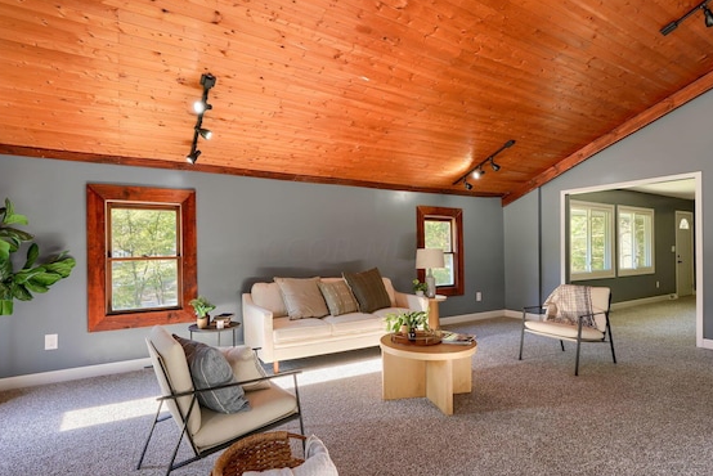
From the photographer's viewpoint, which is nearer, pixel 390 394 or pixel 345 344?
pixel 390 394

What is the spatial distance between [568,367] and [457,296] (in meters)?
2.49

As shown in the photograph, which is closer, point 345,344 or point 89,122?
point 89,122

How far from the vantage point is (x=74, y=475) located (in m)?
2.09

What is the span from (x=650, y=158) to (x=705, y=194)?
2.53ft

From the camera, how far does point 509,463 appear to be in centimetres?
218

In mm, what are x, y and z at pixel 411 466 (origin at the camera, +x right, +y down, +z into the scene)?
(311, 1306, 2165)

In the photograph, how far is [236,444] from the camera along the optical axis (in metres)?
1.60

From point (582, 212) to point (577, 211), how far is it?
164mm

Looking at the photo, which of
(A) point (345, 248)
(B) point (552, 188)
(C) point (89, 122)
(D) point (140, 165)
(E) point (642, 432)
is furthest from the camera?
(B) point (552, 188)

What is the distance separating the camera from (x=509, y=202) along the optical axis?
6873 mm

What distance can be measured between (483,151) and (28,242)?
5.23m

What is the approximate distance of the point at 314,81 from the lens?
344 cm

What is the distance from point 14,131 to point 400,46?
3423 mm

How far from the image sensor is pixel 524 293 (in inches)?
260

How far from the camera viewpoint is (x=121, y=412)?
292 centimetres

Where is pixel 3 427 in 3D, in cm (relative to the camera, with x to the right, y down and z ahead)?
(-253, 136, 264)

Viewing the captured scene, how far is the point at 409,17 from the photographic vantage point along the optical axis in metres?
3.03

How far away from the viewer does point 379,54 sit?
330 cm

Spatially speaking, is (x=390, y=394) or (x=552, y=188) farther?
(x=552, y=188)

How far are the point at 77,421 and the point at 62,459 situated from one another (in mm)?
587

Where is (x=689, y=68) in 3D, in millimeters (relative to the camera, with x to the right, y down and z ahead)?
(3756, -1905, 4521)

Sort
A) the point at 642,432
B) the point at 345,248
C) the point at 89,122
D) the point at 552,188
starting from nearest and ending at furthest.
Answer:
the point at 642,432, the point at 89,122, the point at 345,248, the point at 552,188
